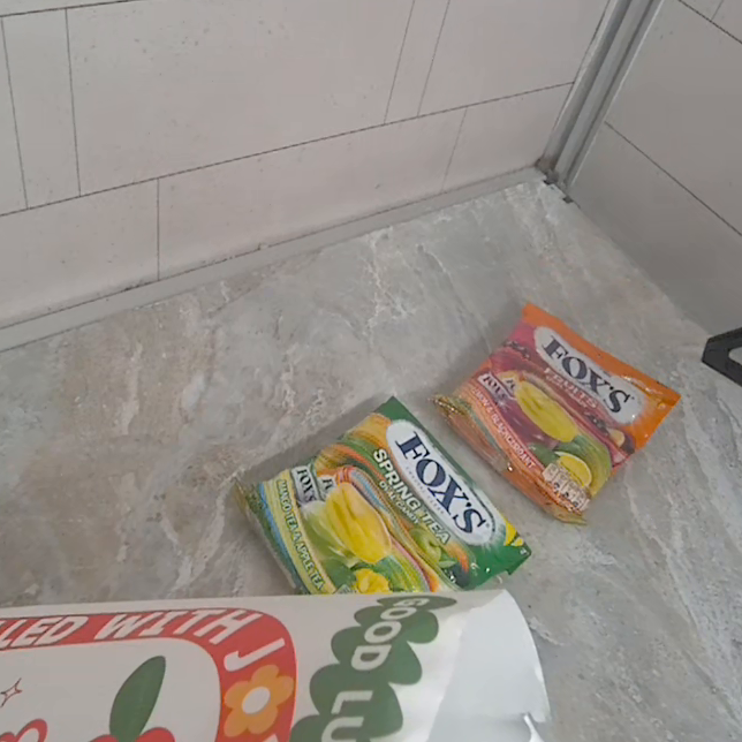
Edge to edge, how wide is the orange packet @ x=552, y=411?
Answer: The estimated width of the orange packet @ x=552, y=411 is 11.7 cm.
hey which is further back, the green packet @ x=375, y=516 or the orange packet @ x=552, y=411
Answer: Comparing the orange packet @ x=552, y=411 and the green packet @ x=375, y=516, the more distant object is the orange packet.
